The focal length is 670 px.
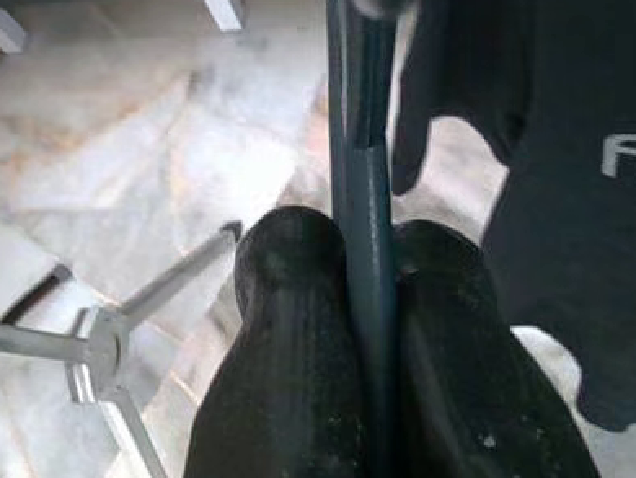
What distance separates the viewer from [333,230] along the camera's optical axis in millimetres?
87

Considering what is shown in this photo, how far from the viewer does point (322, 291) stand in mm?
76

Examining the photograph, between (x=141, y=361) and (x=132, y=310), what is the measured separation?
10.88 inches

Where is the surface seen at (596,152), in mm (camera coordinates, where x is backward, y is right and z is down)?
(-283, 119, -37)

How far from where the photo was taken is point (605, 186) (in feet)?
0.986

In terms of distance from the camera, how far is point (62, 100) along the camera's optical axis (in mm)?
1115

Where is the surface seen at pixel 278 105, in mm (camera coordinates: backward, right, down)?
(-1016, -62, -206)

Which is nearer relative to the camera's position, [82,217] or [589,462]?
[589,462]

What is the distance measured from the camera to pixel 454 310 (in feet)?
0.242

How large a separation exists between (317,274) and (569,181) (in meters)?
0.272

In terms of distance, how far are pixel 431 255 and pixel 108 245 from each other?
96.0cm

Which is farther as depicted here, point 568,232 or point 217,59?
point 217,59

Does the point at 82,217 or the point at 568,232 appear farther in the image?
the point at 82,217

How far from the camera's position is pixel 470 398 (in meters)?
0.064

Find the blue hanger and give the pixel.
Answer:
(362, 177)

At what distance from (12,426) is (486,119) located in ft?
2.706

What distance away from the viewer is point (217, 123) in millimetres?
1026

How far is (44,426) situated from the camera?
0.900 m
